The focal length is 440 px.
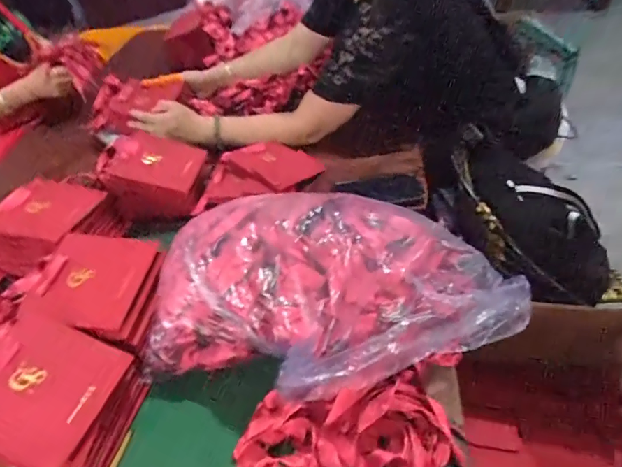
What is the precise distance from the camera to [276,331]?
1.556 ft

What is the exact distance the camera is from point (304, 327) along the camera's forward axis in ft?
1.51

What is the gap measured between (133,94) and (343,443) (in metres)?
0.89

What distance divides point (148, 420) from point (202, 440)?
7.2 cm

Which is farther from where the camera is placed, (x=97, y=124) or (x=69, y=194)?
(x=97, y=124)

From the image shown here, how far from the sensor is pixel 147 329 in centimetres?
55.5

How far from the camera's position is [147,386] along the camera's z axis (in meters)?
0.56

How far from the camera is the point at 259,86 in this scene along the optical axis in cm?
109.2

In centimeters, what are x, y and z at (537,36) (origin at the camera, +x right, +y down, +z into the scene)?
(55.7, -48.5, 109.2)

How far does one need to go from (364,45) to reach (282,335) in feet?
1.89

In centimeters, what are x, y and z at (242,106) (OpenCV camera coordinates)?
(-17.3, -32.3, 113.0)

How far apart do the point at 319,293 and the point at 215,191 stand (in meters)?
0.40

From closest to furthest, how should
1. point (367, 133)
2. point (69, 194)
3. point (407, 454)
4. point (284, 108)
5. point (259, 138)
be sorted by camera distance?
point (407, 454)
point (69, 194)
point (367, 133)
point (259, 138)
point (284, 108)

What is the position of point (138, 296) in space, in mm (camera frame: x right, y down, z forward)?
(-228, 83, 586)

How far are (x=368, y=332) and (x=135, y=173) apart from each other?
1.767ft

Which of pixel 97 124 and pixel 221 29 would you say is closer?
pixel 97 124

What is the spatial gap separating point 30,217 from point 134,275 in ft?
0.73

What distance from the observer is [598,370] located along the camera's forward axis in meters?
0.77

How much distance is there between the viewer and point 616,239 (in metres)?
1.28

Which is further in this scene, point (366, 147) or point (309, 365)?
point (366, 147)

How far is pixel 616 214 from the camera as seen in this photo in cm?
129.0

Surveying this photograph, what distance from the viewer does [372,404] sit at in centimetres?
48.8

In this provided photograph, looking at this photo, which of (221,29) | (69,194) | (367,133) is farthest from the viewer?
(221,29)
